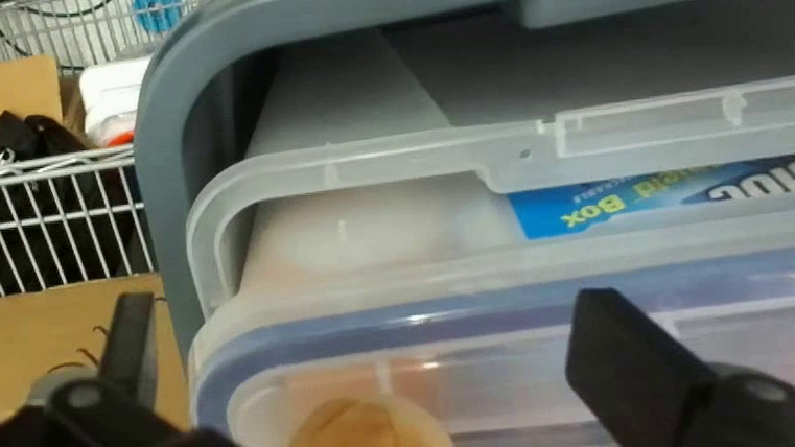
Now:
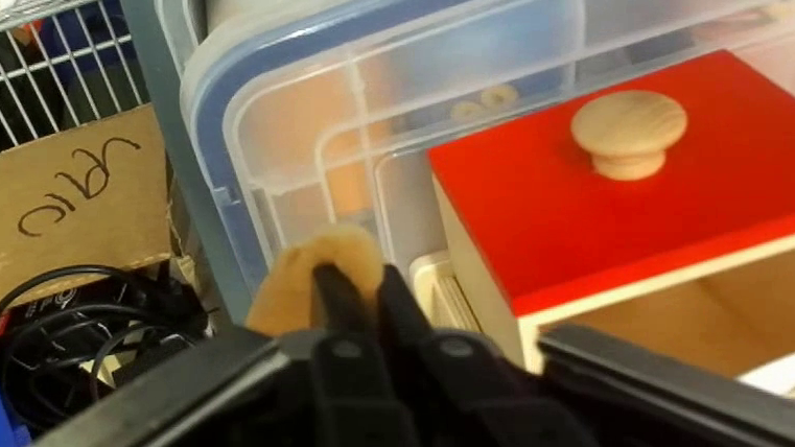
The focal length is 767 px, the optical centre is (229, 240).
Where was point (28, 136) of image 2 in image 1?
[79, 276]
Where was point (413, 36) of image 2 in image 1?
[461, 355]
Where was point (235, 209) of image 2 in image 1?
out of view
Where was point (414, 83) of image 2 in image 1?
[457, 403]
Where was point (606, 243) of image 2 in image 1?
out of view
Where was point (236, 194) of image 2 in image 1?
out of view
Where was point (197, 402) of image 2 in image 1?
on the gripper
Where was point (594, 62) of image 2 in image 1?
hidden
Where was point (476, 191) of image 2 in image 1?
out of view
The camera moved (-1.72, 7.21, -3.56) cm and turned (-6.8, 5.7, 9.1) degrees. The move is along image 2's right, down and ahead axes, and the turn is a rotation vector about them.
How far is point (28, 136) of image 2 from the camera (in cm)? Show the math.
Same point in image 1: (79, 276)
Lens distortion: small
Corrected for the turn = (79, 276) rotated by (6.8, -5.7, -9.1) degrees = (-1, 215)
Parallax in y = 215 − 136 = 79 px
Pixels from centre = 215 − 240 = -25 px
Depth = (focal length × move down − pixels from centre × move ahead) ÷ parallax = (767 × 7.21 − (-25) × (-3.56)) ÷ 79 = (5530.07 − 89) ÷ 79 = 5441.07 ÷ 79 = 68.9 cm
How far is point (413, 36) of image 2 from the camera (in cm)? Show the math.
Same point in image 1: (461, 355)
Lens distortion: small
Corrected for the turn = (461, 355) rotated by (6.8, -5.7, -9.1) degrees = (386, 231)
Parallax in y = 231 − 36 = 195 px
Pixels from centre = 231 − 240 = -9 px
Depth = (focal length × move down − pixels from centre × move ahead) ÷ parallax = (767 × 7.21 − (-9) × (-3.56)) ÷ 195 = (5530.07 − 32.04) ÷ 195 = 5498.03 ÷ 195 = 28.2 cm
